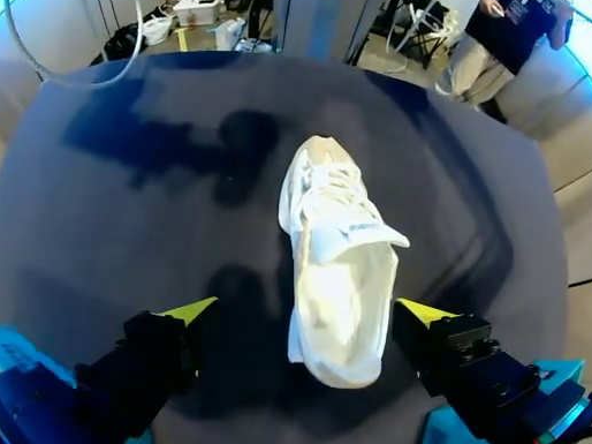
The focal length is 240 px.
camera range to the surface at (183, 276): 10.8 in
depth of the surface at (227, 93): 14.3 in
the surface at (502, 125) z distance from camera: 18.4 in
the surface at (492, 120) distance from viewpoint: 18.1 in
the surface at (336, 35) depth: 23.2 in
the surface at (442, 177) depth (from camera): 14.4 in
true distance the surface at (227, 93) to the surface at (336, 35): 19.4 in
the surface at (141, 107) camera range: 13.3 in
